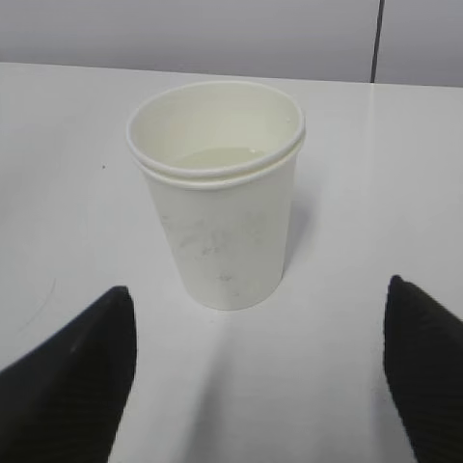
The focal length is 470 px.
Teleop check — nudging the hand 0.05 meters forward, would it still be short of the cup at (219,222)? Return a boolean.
true

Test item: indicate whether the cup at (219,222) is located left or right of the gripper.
left

